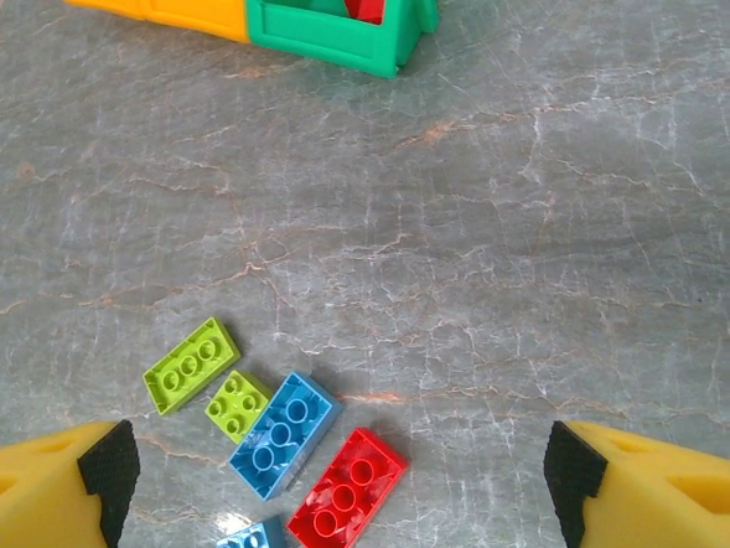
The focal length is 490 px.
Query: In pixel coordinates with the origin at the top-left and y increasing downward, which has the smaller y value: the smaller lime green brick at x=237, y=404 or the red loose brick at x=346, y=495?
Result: the smaller lime green brick
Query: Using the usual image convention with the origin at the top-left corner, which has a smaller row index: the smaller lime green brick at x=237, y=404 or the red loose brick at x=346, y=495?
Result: the smaller lime green brick
